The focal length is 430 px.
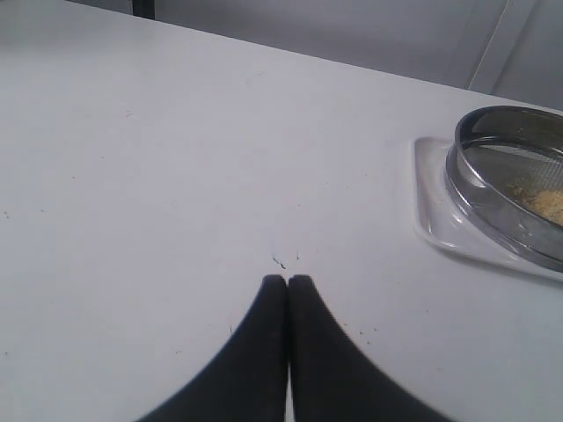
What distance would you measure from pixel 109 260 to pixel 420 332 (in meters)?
0.23

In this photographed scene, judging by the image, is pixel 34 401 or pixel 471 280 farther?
pixel 471 280

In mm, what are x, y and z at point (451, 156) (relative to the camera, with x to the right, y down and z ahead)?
(176, -36, 446)

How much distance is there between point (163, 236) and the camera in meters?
0.34

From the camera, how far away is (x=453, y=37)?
3.199 ft

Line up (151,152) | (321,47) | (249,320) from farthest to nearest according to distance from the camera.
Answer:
(321,47) > (151,152) > (249,320)

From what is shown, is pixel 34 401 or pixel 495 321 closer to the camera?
pixel 34 401

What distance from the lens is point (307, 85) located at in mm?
604

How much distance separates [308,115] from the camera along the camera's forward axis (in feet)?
1.76

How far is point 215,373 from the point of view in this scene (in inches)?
2.86

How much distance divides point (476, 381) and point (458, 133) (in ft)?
0.81

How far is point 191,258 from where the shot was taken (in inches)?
12.95

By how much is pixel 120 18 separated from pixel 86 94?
0.897 feet

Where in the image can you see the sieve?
(501, 189)

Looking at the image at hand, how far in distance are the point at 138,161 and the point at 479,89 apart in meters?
0.90

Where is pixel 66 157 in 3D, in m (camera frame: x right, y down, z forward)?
(-0.198, -0.031, 0.404)

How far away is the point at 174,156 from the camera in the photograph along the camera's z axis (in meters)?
0.43

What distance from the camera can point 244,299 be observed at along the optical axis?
30.7 cm
